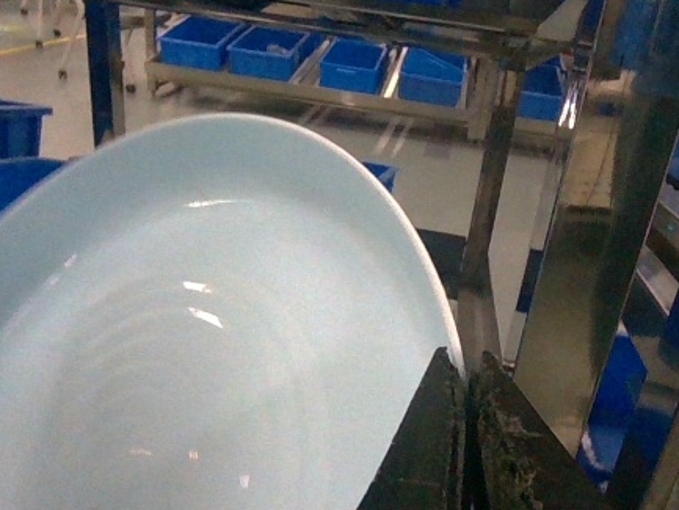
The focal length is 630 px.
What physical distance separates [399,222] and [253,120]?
52 mm

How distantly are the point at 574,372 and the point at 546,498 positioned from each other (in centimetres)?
20.4

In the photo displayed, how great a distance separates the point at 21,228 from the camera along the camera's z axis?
0.597 feet

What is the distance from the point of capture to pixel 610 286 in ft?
0.780

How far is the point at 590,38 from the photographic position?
20.9cm

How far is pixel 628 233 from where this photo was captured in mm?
227

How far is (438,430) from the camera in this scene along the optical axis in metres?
0.078

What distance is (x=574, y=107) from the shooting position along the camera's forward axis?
0.731 feet

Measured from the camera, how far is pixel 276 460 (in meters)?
0.132

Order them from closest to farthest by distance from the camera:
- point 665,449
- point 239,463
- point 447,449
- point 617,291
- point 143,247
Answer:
point 447,449, point 239,463, point 143,247, point 617,291, point 665,449

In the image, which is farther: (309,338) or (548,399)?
(548,399)

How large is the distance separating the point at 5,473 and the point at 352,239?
10.8 centimetres

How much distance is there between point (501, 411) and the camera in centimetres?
8.1

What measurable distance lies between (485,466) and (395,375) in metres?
0.043

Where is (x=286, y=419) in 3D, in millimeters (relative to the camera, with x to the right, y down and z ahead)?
(-11, 35, 136)

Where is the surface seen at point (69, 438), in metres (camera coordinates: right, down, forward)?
(-0.067, 0.046, 0.167)

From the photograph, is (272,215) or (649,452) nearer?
(272,215)

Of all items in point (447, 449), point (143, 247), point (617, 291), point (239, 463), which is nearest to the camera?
point (447, 449)

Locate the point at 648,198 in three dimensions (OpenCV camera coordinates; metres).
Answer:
(0.113, -0.020, 0.220)

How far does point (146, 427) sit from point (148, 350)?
0.020 m

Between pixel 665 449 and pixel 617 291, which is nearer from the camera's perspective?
pixel 617 291

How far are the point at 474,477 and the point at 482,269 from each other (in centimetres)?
92.2

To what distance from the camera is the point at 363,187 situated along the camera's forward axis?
12.8 centimetres
